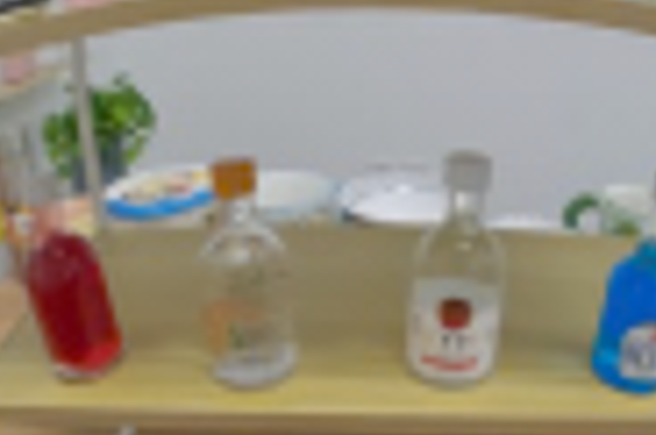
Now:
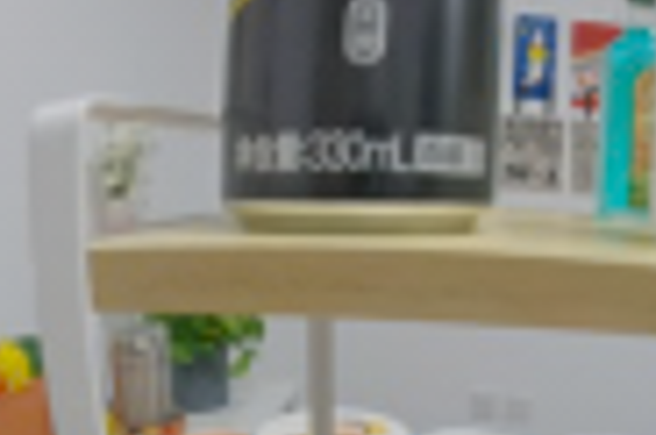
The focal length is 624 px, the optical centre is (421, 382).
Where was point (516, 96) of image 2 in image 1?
out of view
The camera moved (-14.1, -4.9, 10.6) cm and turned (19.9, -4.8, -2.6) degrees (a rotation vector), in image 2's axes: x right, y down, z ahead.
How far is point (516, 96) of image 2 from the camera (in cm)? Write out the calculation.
Same point in image 1: out of view, so can't triangulate
Depth by eye ≈ 174.0 cm
